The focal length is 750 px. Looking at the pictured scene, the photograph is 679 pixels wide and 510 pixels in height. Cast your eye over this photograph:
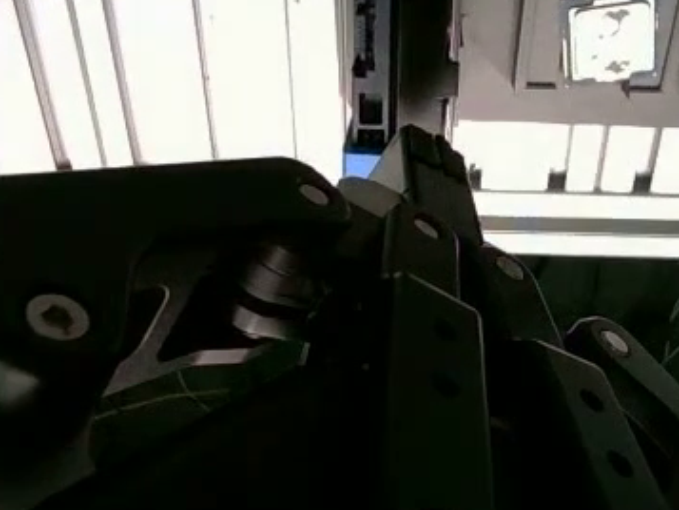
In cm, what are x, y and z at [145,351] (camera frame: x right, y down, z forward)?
(-2.5, 1.2, 9.8)

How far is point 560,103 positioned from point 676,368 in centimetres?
131.0

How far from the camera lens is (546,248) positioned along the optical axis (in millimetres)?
371

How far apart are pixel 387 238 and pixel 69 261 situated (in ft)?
0.163

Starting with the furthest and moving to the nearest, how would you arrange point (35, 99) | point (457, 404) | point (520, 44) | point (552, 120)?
point (35, 99) > point (552, 120) > point (520, 44) > point (457, 404)

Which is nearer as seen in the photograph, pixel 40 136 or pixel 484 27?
pixel 484 27

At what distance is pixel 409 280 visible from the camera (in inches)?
3.96

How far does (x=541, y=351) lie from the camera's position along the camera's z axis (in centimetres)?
10.1

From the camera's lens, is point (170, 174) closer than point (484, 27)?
Yes

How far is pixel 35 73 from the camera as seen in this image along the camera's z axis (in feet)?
1.134

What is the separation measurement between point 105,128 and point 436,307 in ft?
0.968

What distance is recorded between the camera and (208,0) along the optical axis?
0.319 metres

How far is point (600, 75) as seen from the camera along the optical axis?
0.299 meters

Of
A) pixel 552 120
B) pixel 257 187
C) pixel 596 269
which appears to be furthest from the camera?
pixel 596 269

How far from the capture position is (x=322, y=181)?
4.64 inches

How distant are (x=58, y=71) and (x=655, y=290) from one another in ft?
4.093

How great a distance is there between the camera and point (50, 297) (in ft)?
0.247

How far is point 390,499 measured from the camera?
0.067 m

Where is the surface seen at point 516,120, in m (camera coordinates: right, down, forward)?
(0.078, -0.059, 0.329)

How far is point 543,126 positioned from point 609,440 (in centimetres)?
26.7

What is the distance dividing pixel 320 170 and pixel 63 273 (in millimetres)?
285

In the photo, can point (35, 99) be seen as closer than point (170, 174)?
No

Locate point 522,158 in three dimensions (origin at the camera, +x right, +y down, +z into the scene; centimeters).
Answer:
(8.5, -4.5, 34.6)
